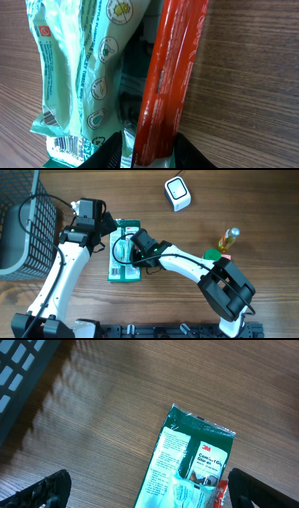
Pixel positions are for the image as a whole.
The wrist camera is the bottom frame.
With 20 centimetres more along my pointing direction, would I still be short of the red packet at (x=220, y=494)?
no
How far does the hand have to reach forward to get level with the glove package at (x=172, y=447)? Give it in cm. Answer in a sentence.
Along where the gripper points, the separation between its tips and the glove package at (x=172, y=447) is 14.9 centimetres.
Work out how far left or right the glove package at (x=172, y=447) is from the claw. Give it in cm. Answer in a sentence.
The sideways correction needed to align the end effector with the glove package at (x=172, y=447) is 4.0 centimetres to the right.
left/right + up/down from the tool axis to the red packet at (x=220, y=494)
Give it in cm. Answer in a sentence.
Along its own axes, the gripper should go toward the red packet at (x=220, y=494) by 11.8 centimetres to the right and 14.2 centimetres down.
